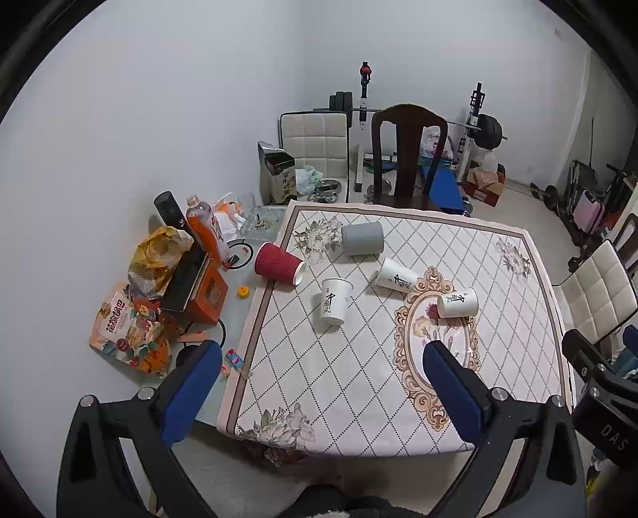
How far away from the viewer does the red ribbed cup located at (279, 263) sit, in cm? 57.5 cm from the camera.
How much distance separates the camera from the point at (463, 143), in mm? The point at (463, 143) sits about 1814 mm away.
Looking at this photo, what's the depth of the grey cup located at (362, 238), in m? Looks like 0.605 m.
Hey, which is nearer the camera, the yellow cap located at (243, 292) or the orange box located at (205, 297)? Going with the orange box.
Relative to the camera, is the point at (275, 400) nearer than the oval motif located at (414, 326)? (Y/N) Y
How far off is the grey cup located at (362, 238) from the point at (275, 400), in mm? Somewhere around 428 mm.
